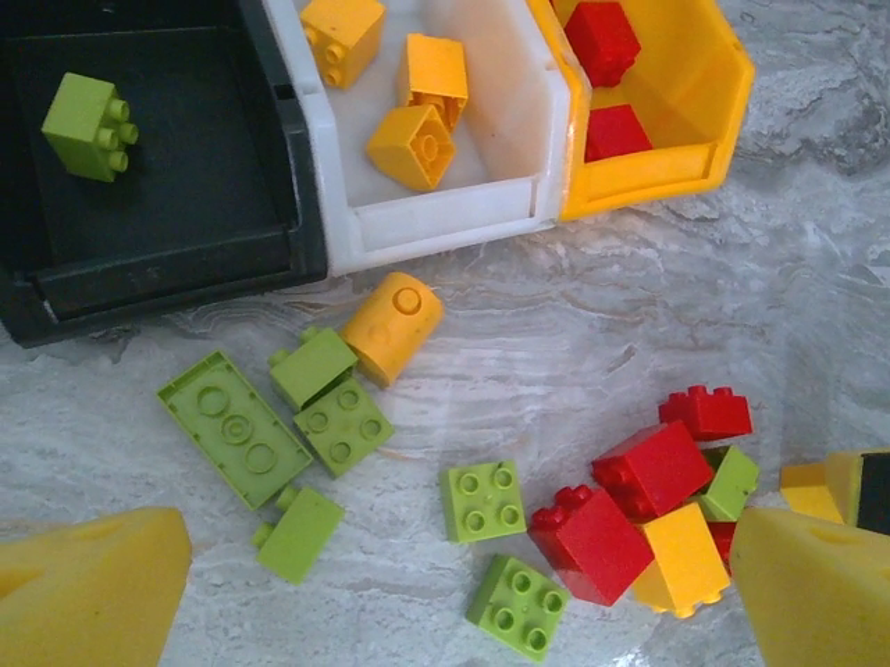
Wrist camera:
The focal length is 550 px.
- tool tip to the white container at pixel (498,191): 200 mm
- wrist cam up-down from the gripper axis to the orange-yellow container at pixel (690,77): 71 mm up
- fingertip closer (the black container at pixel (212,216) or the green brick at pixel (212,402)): the green brick
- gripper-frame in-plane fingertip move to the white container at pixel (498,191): 19 mm right; 21 mm up
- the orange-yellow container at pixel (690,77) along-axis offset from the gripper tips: 290 mm
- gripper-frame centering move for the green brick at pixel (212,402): 105 mm left; 54 mm down
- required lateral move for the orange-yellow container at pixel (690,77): right
